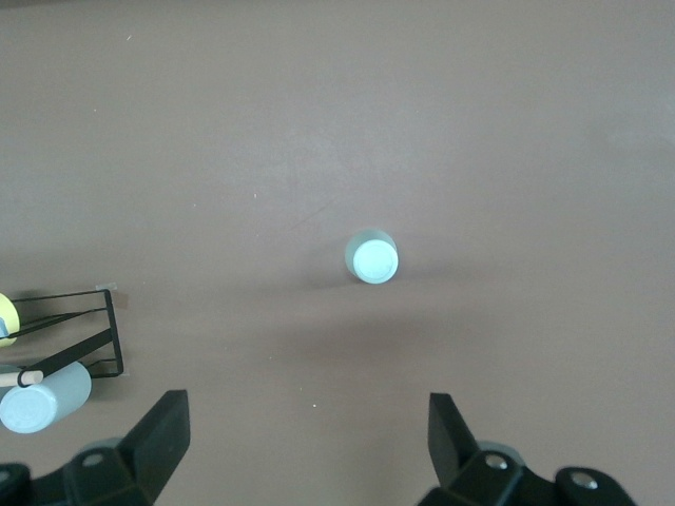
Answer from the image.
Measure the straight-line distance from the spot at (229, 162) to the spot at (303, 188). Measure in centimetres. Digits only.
11.1

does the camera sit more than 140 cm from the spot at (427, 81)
nope

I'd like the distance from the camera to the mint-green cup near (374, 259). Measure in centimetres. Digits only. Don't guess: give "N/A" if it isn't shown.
50.4

